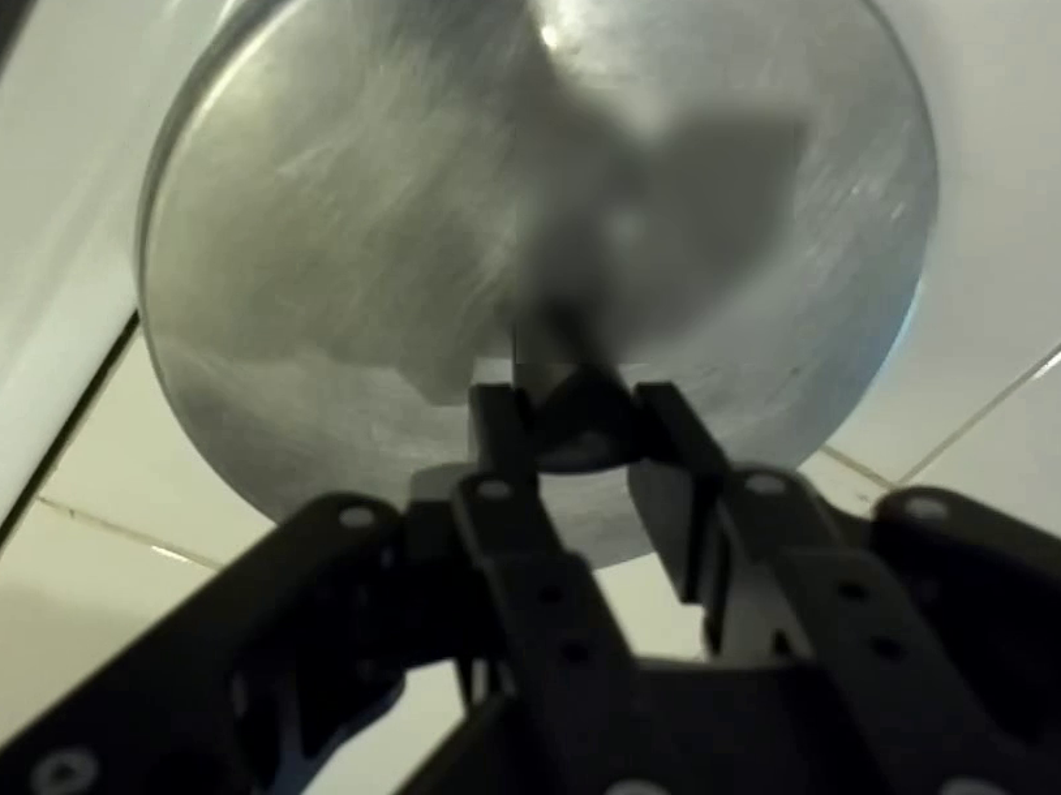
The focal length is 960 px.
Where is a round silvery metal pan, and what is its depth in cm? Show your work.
Pixel: (559, 93)
Edges: (140, 217), (931, 137)
Size in pixels = √((931 − 140)² + (217 − 137)²) = 795 px
Physical size ≈ 13.9 cm
Distance = focal length × physical size / size in pixels = 960 × 13.9 / 795 = 16.8 cm
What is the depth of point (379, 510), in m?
0.121
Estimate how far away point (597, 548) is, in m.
0.206
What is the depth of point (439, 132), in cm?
15.9
